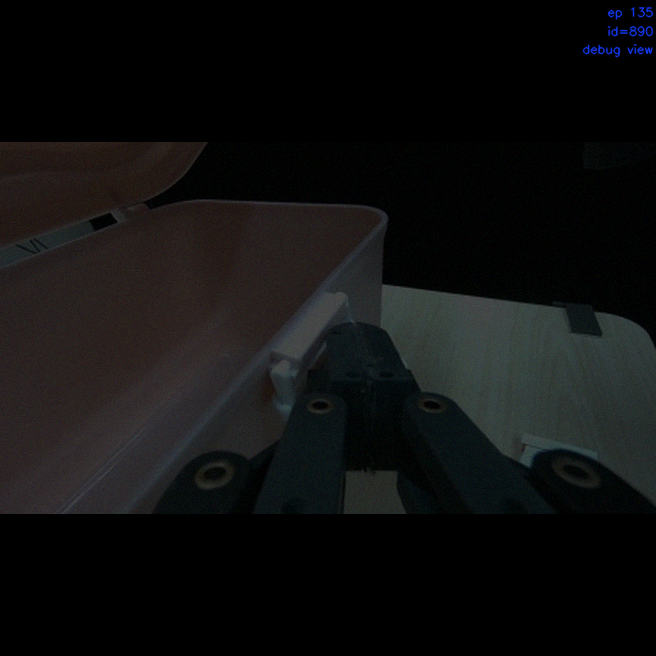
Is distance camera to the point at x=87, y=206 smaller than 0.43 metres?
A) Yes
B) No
A)

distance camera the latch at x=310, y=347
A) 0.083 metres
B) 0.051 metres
A)

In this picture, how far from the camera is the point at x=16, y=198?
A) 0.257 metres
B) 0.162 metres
B)

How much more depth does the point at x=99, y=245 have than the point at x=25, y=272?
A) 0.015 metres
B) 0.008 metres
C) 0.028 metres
C)

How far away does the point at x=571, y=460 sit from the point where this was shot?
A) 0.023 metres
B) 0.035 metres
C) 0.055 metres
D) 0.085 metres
C)

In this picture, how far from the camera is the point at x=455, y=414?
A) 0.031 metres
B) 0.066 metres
B)

